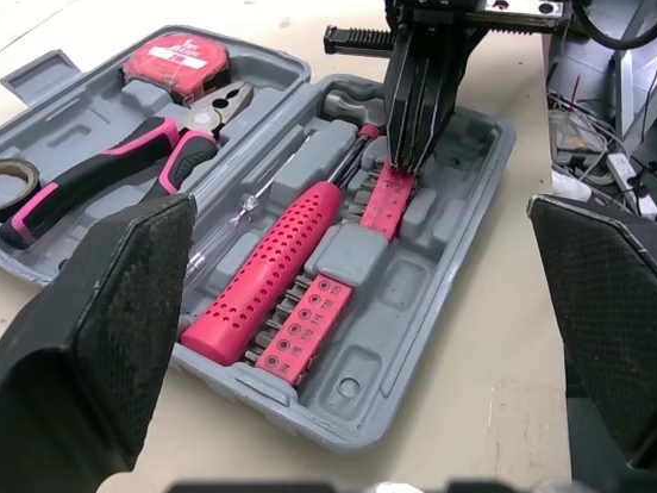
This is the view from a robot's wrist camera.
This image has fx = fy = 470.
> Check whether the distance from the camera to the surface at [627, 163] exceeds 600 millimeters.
Yes.
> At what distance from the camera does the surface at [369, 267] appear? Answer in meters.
About 0.20 meters from the camera.
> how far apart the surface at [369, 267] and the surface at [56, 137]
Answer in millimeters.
Roughly 200 millimeters.
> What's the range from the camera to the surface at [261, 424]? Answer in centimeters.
The depth is 17 centimeters.
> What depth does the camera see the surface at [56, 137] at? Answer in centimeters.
Close to 27 centimeters.
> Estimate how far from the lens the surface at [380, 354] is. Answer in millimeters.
It's roughly 187 millimeters from the lens.
